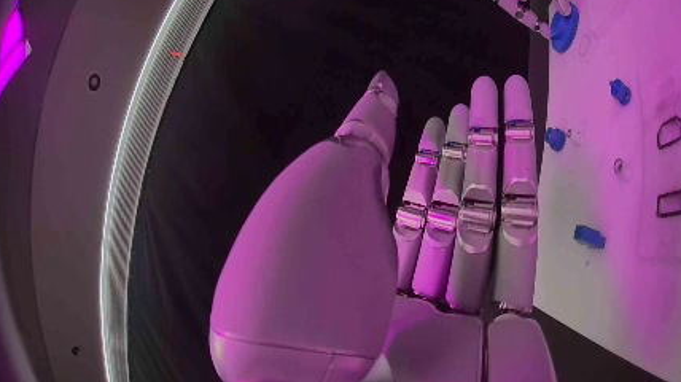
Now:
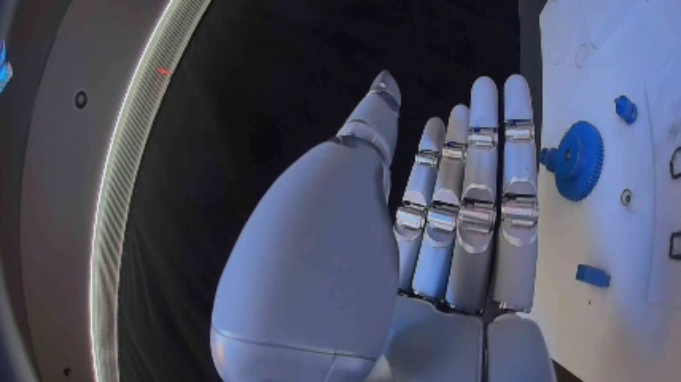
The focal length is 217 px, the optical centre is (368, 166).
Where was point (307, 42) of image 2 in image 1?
[320, 25]
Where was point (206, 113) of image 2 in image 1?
[218, 95]
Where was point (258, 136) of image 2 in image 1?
[271, 116]
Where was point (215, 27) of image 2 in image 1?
[227, 11]
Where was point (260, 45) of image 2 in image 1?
[272, 28]
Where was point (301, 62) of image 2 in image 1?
[314, 45]
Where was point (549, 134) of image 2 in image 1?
[554, 115]
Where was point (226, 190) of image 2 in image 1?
[239, 169]
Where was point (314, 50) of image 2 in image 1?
[326, 33]
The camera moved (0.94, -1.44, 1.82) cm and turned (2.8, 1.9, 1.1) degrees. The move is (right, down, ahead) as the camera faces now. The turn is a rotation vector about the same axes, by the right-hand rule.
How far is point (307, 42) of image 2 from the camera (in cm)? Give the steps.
Same point in image 1: (320, 25)
Lens distortion: too large to triangulate
Depth by eye ≈ 66.6 cm
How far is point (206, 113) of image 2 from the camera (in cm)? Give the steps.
Same point in image 1: (218, 95)
Lens distortion: too large to triangulate
Depth by eye ≈ 70.0 cm
